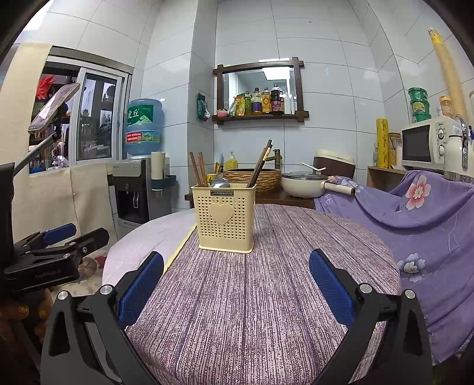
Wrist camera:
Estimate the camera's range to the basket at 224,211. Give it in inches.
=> 15.5
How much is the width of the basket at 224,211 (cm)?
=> 13.2
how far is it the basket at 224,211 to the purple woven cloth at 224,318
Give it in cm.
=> 22.8
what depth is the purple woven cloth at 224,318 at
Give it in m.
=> 0.216
